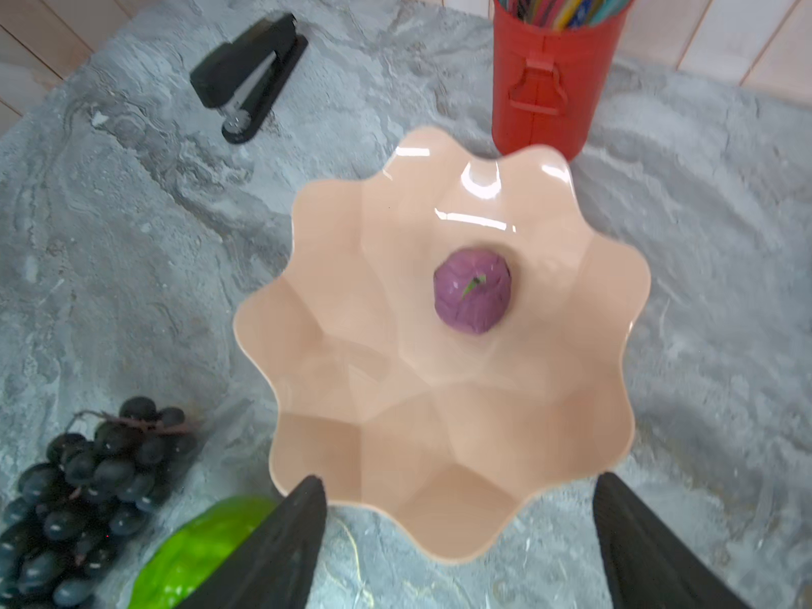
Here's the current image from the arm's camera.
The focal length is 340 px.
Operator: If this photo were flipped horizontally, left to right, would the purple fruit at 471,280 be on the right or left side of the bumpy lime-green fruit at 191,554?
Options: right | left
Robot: left
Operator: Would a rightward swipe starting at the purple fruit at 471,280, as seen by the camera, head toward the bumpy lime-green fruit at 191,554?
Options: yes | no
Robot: no
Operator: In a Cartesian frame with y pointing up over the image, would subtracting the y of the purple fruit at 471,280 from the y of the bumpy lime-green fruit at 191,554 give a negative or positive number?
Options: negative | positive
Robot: negative
